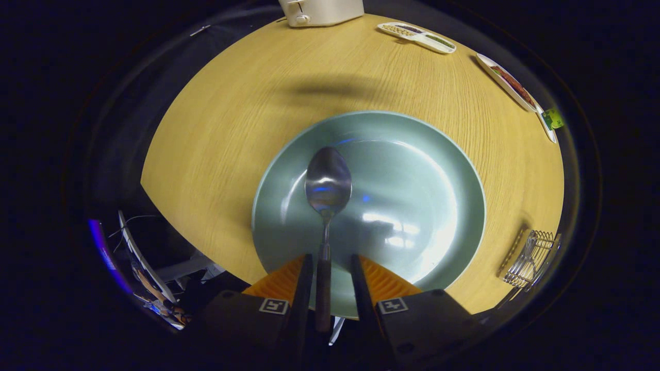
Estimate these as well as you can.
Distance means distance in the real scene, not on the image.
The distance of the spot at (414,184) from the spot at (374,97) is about 0.117 m.
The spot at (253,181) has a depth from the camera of 0.160 m.
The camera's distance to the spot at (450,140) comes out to 0.116 m.
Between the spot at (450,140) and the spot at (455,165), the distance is 0.028 m.
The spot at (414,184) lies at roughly 0.142 m from the camera.
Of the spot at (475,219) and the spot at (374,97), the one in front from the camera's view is the spot at (475,219).
